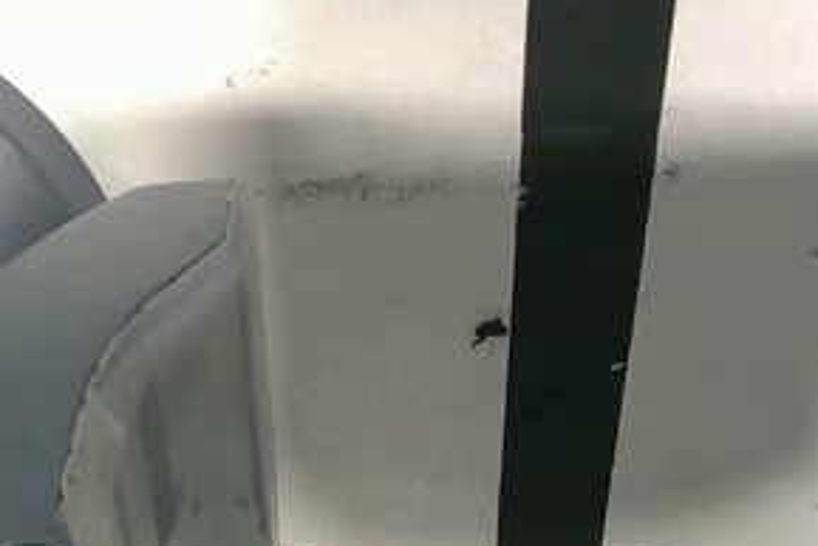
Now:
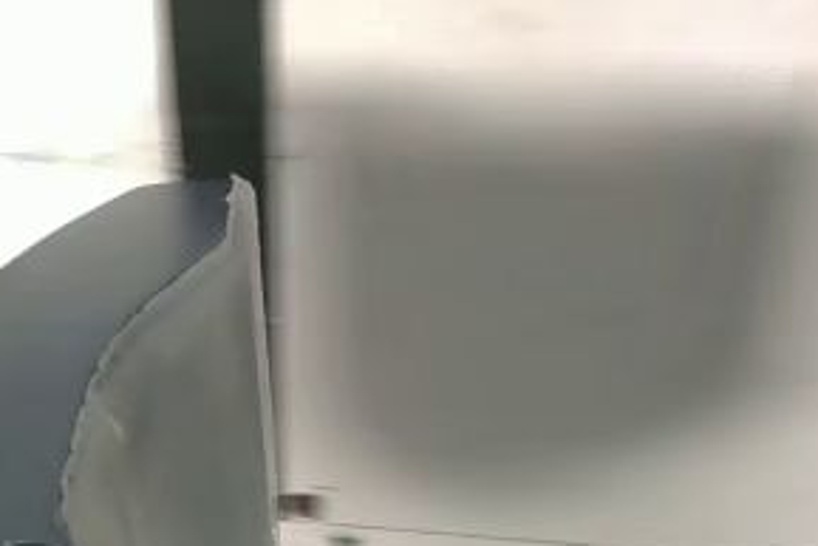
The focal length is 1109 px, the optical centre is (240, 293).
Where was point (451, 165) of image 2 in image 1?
out of view
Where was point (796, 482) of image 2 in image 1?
out of view
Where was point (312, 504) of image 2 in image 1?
out of view
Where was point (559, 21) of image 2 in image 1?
out of view
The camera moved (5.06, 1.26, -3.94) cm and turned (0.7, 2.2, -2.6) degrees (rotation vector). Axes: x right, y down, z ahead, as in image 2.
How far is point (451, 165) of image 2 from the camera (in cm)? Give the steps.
Match in image 1: out of view, so can't triangulate
Estimated depth ~ 20.5 cm
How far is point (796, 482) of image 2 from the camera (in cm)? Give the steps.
Match in image 1: out of view, so can't triangulate
Estimated depth ~ 23.5 cm
